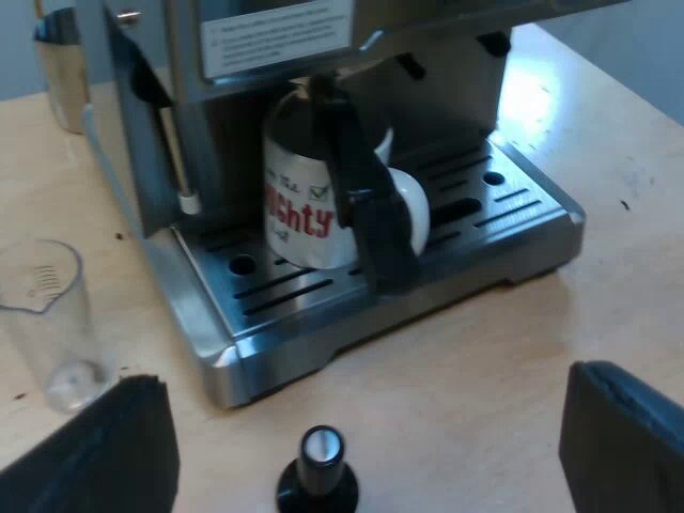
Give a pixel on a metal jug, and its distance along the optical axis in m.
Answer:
[62, 65], 0.551 m

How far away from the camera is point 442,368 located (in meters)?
0.467

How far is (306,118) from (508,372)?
0.230m

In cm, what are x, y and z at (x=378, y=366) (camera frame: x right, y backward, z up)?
(2.0, -46.3, -6.7)

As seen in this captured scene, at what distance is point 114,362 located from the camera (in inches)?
17.55

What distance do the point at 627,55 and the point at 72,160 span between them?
4.105 ft

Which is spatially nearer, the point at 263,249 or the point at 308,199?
the point at 308,199

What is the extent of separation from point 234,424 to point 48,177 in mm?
296

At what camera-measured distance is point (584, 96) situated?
0.732 meters

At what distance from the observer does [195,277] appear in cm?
43.3

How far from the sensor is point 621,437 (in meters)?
0.097

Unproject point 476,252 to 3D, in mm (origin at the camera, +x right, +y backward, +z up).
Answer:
(92, -473, 15)

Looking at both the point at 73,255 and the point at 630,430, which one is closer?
the point at 630,430

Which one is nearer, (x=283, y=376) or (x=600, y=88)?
(x=283, y=376)

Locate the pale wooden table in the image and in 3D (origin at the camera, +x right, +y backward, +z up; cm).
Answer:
(481,374), at (9.4, -46.6, -7.3)

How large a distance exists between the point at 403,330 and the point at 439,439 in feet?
0.296

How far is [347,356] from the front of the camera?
0.466 meters

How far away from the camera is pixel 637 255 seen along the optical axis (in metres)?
0.564

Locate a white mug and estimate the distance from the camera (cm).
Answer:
[305, 208], 40.2 cm

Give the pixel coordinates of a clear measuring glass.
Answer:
(47,321)

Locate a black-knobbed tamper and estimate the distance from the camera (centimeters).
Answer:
(317, 475), 34.6 centimeters

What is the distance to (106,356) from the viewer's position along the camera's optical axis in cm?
44.9

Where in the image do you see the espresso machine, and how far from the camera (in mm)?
(268, 43), 276 mm
